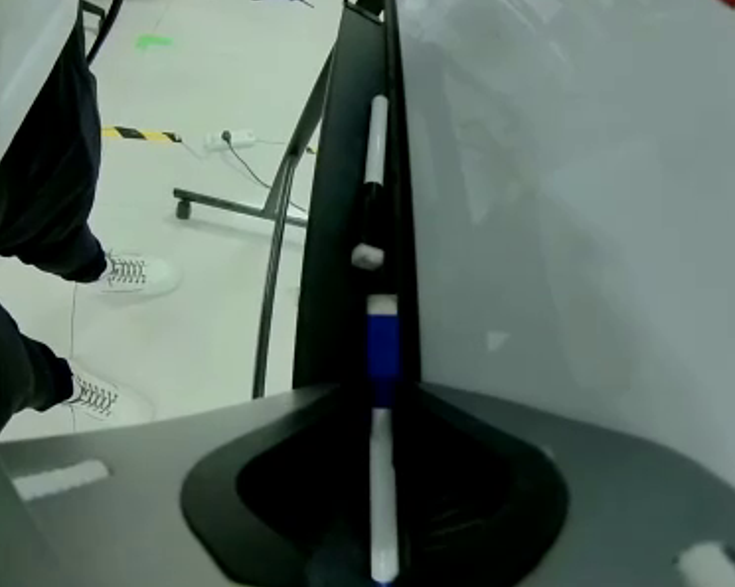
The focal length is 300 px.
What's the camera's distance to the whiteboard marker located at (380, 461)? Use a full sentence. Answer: Along the camera's viewing axis, the whiteboard marker located at (380, 461) is 123mm out.
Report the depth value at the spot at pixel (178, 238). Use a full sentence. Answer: The spot at pixel (178, 238) appears at a camera distance of 866mm.
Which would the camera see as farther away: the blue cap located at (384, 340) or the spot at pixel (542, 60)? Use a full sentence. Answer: Of the blue cap located at (384, 340) and the spot at pixel (542, 60), the camera is farther from the blue cap located at (384, 340).
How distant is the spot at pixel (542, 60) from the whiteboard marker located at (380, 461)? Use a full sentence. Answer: The actual distance between the whiteboard marker located at (380, 461) and the spot at pixel (542, 60) is close to 167mm.
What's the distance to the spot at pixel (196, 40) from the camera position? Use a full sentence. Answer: By my estimate, the spot at pixel (196, 40) is 940mm from the camera.
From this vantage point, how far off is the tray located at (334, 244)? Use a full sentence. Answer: Seen from the camera, the tray located at (334, 244) lies at a depth of 129mm.
